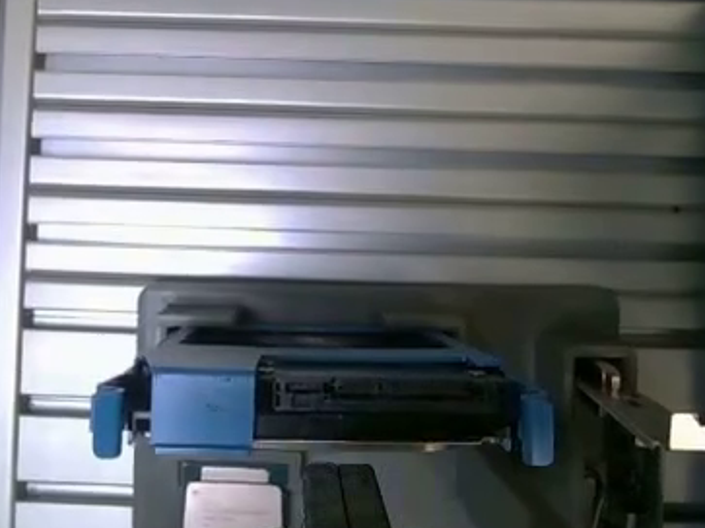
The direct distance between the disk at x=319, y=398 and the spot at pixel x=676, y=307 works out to 22.7 centimeters.
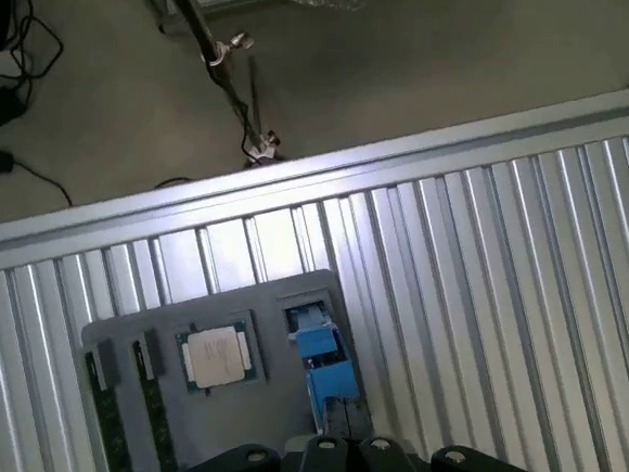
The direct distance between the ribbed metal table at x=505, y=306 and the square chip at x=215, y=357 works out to 23.4 centimeters.
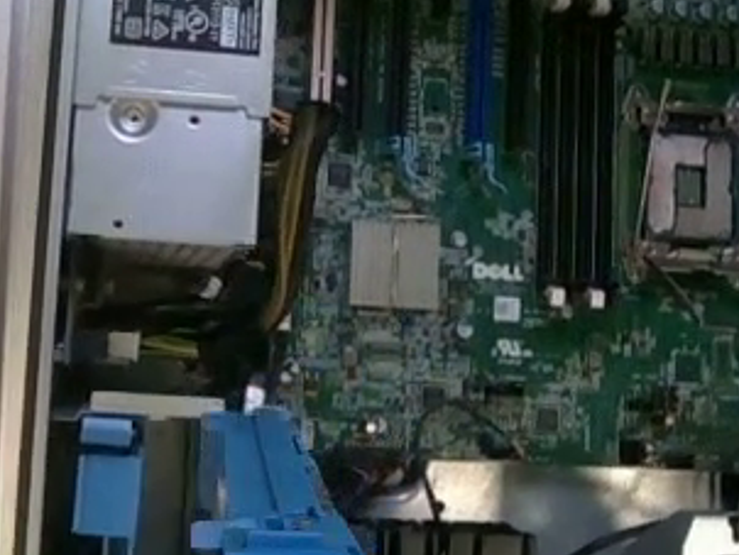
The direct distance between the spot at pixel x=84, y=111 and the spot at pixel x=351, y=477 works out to 23.7 centimeters.
